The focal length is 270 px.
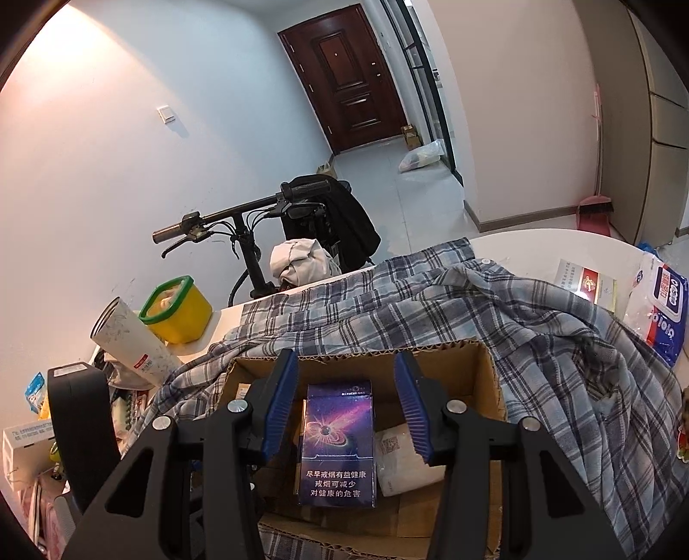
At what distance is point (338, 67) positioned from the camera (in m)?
2.680

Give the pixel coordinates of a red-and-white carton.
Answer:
(588, 284)

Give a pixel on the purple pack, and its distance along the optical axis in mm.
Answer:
(338, 444), 159 mm

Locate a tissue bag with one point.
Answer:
(659, 302)

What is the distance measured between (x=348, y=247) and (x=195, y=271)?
0.656 meters

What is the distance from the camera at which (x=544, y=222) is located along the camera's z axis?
49.30 inches

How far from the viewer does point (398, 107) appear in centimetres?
305.3

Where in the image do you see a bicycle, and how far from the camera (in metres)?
(245,245), 0.659 metres

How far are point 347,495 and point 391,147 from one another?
3609 millimetres

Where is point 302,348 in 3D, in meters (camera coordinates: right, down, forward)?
(-0.050, 0.076, 0.322)

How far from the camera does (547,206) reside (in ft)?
3.944

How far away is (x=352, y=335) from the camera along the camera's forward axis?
315 mm

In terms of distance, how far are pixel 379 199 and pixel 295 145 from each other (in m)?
1.007

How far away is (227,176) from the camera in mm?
1247

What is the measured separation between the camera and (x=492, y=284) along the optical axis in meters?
0.262

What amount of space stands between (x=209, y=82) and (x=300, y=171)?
125.6cm

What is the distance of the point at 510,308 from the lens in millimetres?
237

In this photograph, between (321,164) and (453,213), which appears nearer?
(453,213)

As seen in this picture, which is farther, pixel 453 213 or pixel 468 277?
pixel 453 213

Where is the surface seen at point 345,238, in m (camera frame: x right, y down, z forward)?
(0.010, -0.209, 1.105)

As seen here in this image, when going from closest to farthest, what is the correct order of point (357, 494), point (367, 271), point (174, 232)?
1. point (357, 494)
2. point (367, 271)
3. point (174, 232)
